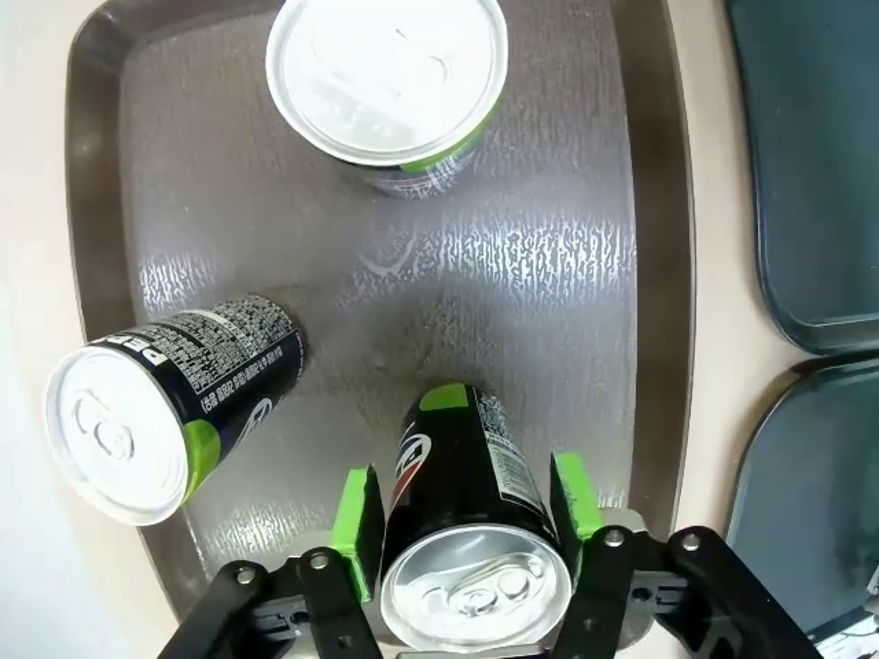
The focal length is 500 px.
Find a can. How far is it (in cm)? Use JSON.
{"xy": [474, 573], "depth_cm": 10.9}
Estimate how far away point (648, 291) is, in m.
0.218
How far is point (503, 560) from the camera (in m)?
0.108
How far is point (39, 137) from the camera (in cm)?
20.0
